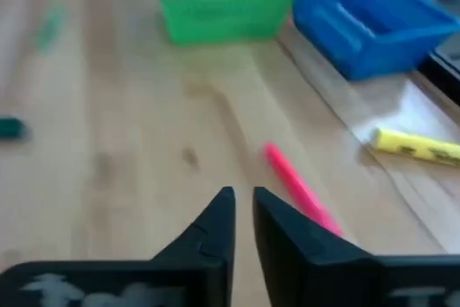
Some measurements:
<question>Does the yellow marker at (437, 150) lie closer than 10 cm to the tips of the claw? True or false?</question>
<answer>False</answer>
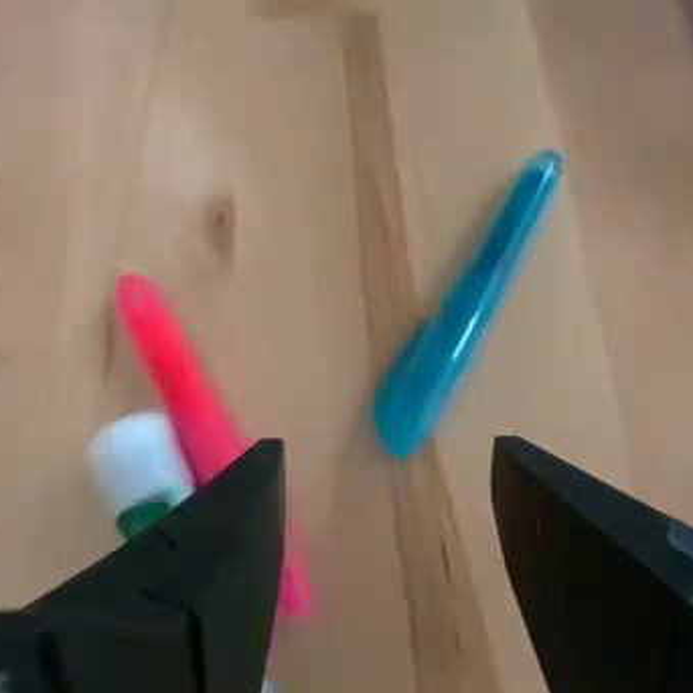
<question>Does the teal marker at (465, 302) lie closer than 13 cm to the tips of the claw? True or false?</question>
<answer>True</answer>
